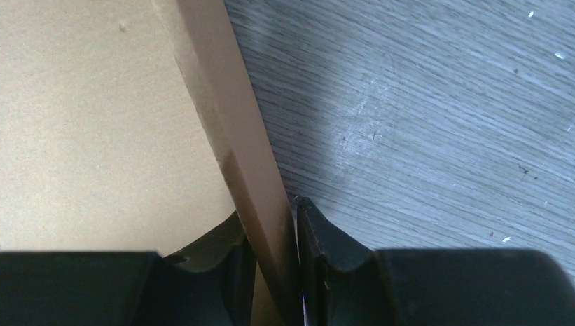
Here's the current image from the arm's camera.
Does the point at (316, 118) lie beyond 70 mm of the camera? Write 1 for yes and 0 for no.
1

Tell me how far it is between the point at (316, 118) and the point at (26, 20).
about 123 mm

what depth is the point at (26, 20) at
about 118 mm

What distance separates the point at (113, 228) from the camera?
about 157 mm

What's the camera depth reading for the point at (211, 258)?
about 74 mm

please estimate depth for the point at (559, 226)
about 155 mm

